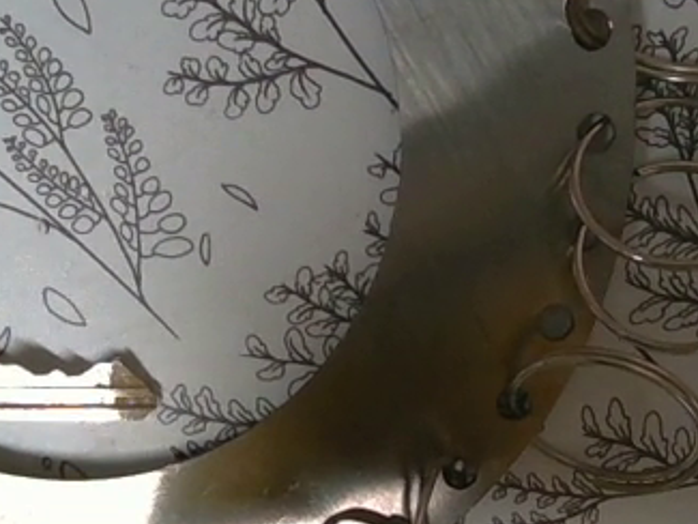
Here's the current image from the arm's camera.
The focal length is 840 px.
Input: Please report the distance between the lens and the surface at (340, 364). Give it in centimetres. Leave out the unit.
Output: 11
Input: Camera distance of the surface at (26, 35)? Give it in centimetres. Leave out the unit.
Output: 10
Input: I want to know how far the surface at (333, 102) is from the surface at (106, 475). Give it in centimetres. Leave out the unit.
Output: 6
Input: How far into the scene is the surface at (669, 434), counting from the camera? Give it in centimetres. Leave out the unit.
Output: 11
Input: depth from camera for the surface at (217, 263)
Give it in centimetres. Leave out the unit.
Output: 10
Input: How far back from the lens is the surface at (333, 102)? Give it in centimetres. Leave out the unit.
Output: 10
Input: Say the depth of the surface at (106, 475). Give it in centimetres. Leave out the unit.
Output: 11
